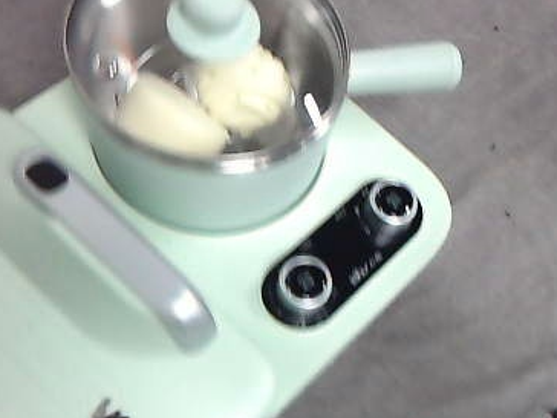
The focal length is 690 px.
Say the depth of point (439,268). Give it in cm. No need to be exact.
Approximately 52 centimetres.
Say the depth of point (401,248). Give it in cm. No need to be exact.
Approximately 46 centimetres.
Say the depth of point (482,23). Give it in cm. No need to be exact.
Approximately 63 centimetres.
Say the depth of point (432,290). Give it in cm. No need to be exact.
Approximately 51 centimetres.
